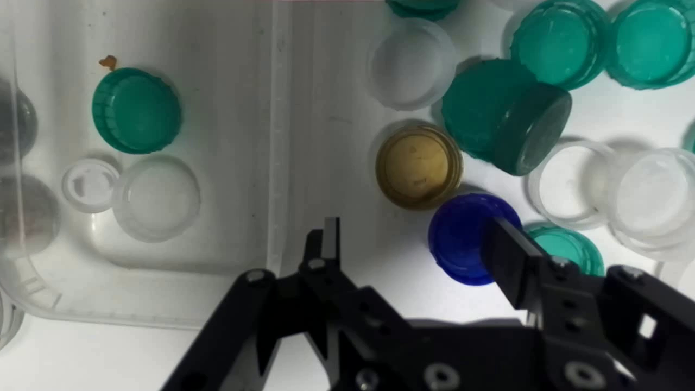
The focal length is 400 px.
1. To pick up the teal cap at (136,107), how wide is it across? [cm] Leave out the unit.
4.2
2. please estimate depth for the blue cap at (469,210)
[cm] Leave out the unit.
18.8
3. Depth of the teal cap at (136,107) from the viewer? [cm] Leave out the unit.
19.2
